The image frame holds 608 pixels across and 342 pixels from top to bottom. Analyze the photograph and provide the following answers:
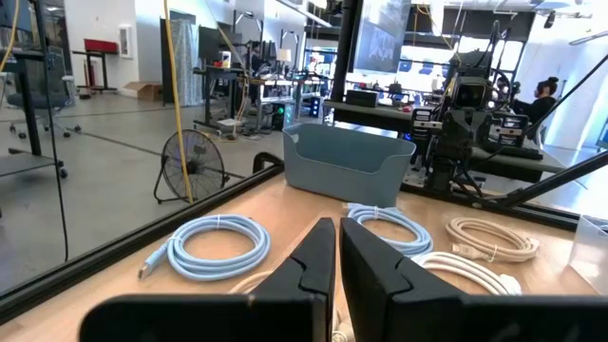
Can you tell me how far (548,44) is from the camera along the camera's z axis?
4.274 metres

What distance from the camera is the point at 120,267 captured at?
0.360m

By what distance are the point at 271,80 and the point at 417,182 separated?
14.717 ft

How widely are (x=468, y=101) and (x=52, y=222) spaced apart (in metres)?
2.289

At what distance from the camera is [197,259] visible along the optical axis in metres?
0.368

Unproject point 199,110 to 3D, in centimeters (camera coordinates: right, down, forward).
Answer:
(-180.0, -107.7, 519.9)

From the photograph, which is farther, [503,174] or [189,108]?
[189,108]

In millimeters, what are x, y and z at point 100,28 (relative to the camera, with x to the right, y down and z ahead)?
(-3374, -2380, 4984)

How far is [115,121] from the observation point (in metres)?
4.380

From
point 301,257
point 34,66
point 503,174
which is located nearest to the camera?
point 301,257

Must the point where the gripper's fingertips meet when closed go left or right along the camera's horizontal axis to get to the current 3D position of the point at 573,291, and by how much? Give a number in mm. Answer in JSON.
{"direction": "right", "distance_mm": 361}

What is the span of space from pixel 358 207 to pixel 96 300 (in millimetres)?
415

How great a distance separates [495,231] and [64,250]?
6.472ft

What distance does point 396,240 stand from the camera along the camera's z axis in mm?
499

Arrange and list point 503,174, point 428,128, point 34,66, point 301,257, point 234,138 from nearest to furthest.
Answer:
point 301,257, point 428,128, point 503,174, point 34,66, point 234,138

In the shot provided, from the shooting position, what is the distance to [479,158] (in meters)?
0.938

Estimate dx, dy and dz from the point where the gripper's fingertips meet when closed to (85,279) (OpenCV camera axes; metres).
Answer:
(-0.252, 0.097, 0.225)

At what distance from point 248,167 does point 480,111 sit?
2930 millimetres

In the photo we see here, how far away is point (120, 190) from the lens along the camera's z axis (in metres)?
2.376

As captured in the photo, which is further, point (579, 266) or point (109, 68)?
point (109, 68)

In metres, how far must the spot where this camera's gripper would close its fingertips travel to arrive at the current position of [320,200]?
0.510

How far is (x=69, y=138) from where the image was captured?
3511mm

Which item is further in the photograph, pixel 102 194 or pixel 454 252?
pixel 102 194

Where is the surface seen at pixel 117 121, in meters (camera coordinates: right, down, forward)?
(-2.718, -0.765, 4.393)

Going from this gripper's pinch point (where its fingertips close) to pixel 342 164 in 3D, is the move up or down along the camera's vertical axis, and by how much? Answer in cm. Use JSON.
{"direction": "up", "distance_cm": 4.3}

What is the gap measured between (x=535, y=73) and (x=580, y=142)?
1.138 m

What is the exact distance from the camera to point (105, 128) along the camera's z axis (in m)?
3.948
